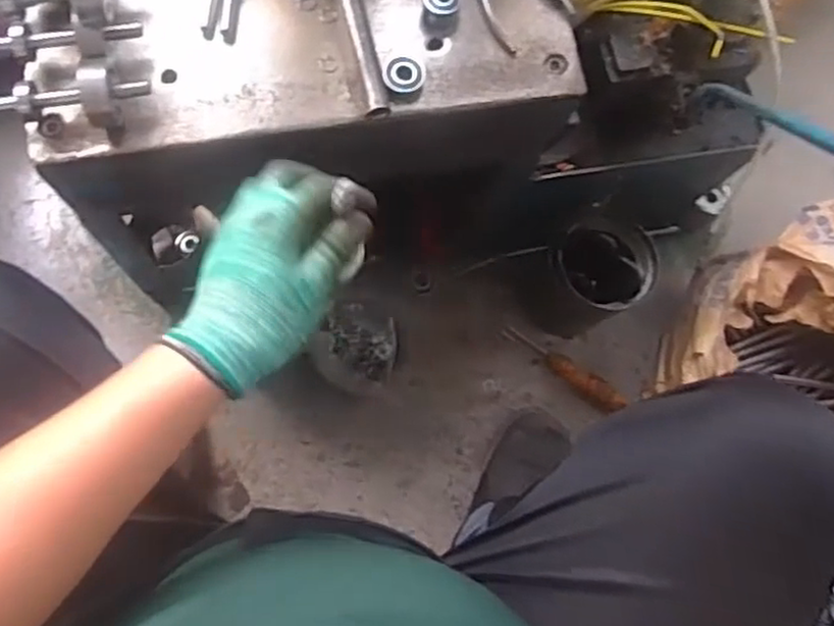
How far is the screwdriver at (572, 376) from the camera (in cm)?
94.3
